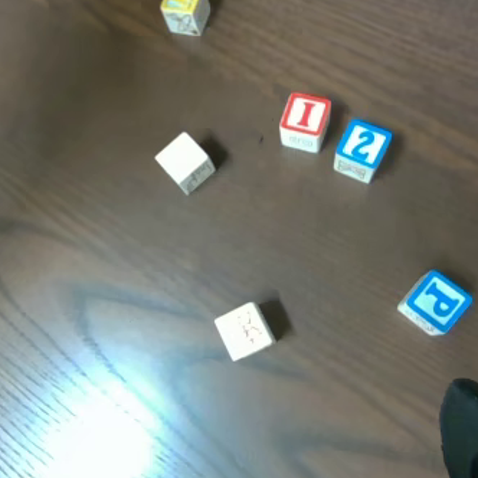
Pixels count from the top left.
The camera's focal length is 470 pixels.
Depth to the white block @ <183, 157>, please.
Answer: 34.8 centimeters
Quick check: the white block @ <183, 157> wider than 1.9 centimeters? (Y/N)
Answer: Y
